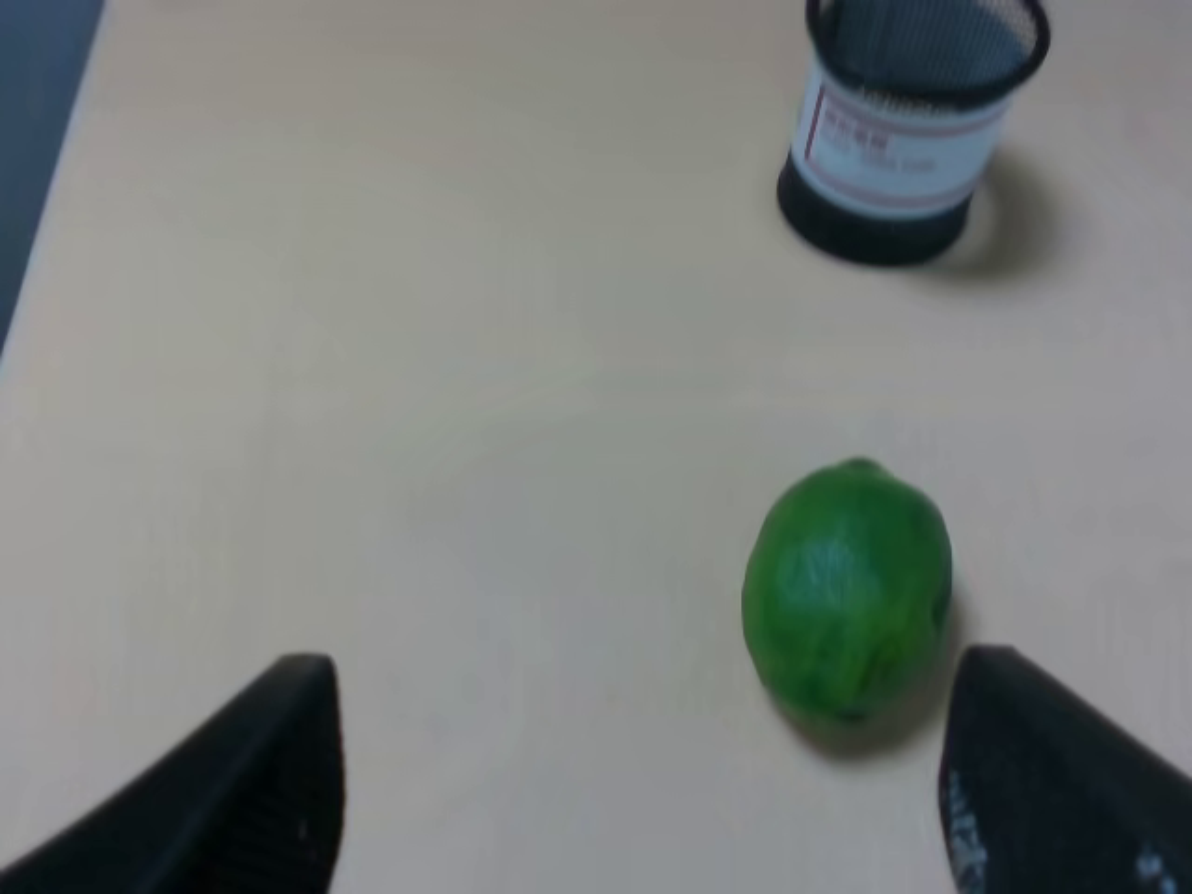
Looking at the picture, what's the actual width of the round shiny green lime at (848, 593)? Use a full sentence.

The round shiny green lime at (848, 593) has a width of 5.9 centimetres.

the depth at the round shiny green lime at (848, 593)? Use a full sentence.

The range from the camera to the round shiny green lime at (848, 593) is 31.6 centimetres.

